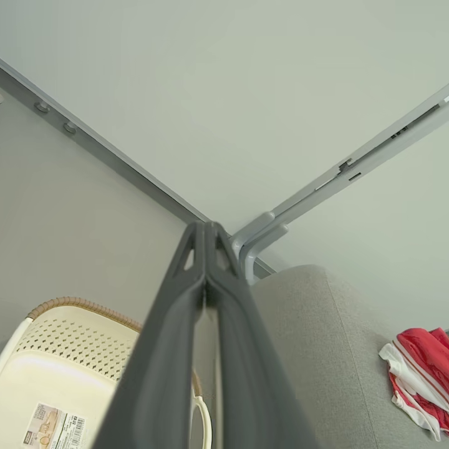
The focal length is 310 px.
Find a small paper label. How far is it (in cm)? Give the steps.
Pixel: (55, 429)
Opposite edges: (28, 425), (84, 431)
Apparent span = sqrt((84 - 28)^2 + (431 - 425)^2) = 56 px
Physical span: about 8.4 cm
Distance = focal length * physical span / apparent span = 310 * 8.4 / 56 = 46.5 cm
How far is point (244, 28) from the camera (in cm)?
63.6
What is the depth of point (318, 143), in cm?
78.8
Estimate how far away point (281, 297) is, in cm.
69.3
